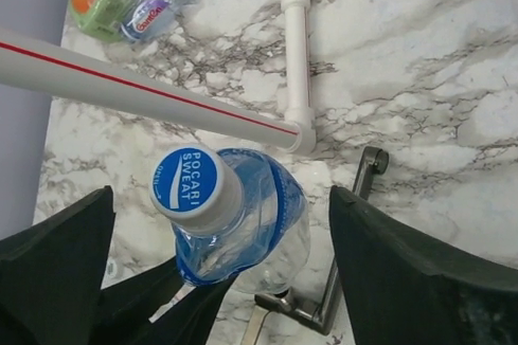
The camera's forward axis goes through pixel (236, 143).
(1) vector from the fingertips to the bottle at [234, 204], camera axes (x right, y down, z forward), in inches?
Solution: [0.2, 0.2, 0.4]
